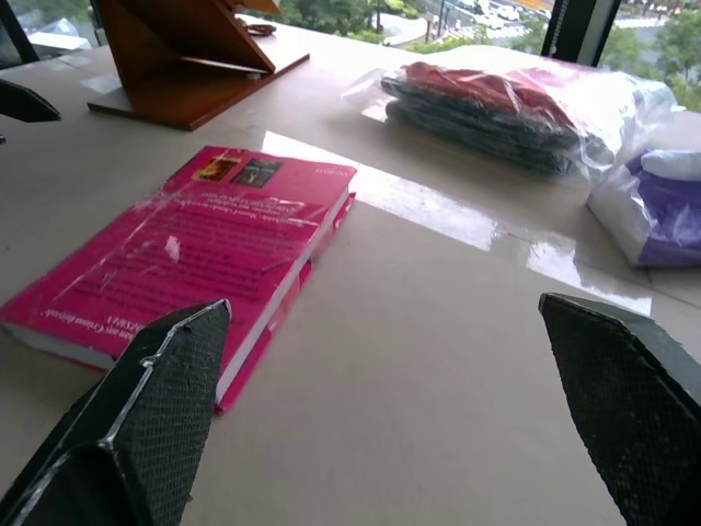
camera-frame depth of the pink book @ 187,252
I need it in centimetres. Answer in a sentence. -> The depth is 24.5 centimetres.
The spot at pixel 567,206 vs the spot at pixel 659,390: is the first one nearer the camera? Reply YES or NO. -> NO
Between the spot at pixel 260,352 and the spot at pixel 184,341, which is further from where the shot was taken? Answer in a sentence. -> The spot at pixel 260,352, it's more distant.
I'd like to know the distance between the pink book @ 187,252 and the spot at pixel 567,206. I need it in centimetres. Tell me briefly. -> Approximately 29.9 centimetres.
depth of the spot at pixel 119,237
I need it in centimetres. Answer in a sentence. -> That's 25.9 centimetres.
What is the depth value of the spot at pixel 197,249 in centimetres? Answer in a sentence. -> I'd say 24.8 centimetres.
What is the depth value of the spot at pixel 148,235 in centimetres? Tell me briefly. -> 25.9 centimetres.
